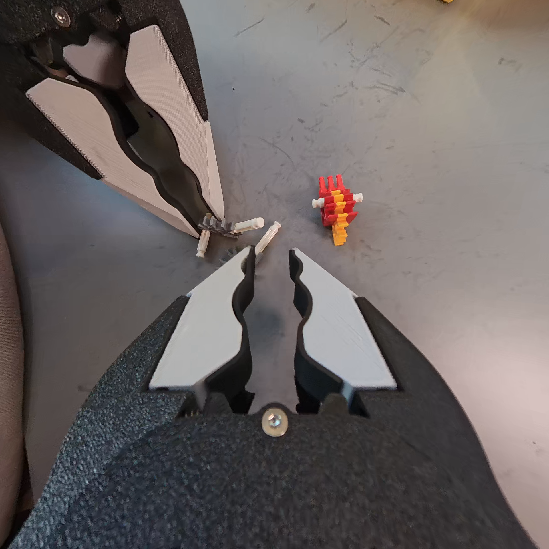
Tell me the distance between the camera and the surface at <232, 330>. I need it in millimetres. 79
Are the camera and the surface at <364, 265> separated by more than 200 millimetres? No
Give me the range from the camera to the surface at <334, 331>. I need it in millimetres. 79
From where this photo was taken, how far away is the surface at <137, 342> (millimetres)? 76
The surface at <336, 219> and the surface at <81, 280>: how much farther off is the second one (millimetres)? 28
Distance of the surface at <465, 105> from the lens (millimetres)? 171
